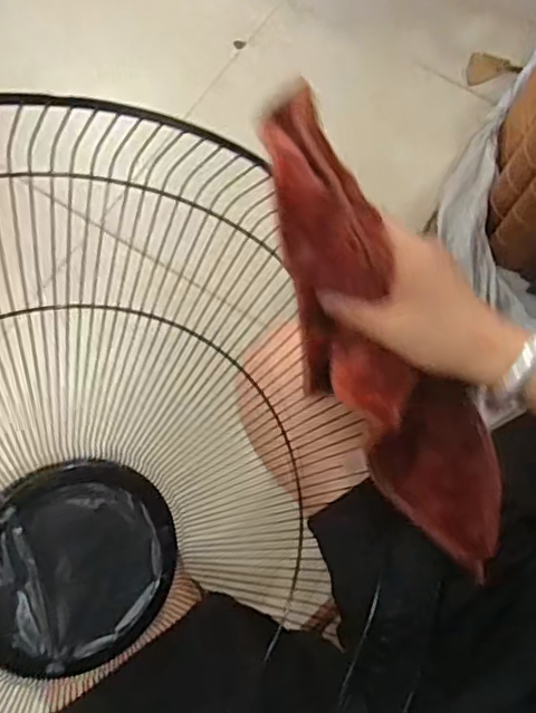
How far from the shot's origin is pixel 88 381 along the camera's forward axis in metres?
0.378

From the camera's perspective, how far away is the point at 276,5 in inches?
48.13

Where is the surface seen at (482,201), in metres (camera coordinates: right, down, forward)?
(0.341, -0.246, 1.030)

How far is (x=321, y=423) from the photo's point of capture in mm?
441

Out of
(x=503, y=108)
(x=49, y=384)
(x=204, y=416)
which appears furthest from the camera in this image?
(x=503, y=108)

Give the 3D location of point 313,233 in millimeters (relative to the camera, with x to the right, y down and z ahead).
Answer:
(26, -69, 368)

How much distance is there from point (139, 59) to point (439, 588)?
1.104 meters

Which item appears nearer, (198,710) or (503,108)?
(198,710)

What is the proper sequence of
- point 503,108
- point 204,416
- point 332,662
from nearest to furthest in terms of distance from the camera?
point 204,416
point 332,662
point 503,108

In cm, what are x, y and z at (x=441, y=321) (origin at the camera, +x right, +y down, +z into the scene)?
(10.2, -2.0, 38.0)

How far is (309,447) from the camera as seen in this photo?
0.447 metres

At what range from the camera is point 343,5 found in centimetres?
123.2

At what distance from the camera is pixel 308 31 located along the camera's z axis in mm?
1203

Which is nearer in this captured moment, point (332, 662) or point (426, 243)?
point (426, 243)

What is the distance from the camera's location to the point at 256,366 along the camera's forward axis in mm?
424

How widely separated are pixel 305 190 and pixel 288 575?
0.263 m

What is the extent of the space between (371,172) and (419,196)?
0.304 feet

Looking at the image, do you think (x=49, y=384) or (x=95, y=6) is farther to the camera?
(x=95, y=6)

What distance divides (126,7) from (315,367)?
3.586 feet

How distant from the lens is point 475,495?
0.437 metres

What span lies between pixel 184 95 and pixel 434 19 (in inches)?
19.47

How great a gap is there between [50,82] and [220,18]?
1.099ft

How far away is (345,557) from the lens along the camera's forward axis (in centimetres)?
48.1
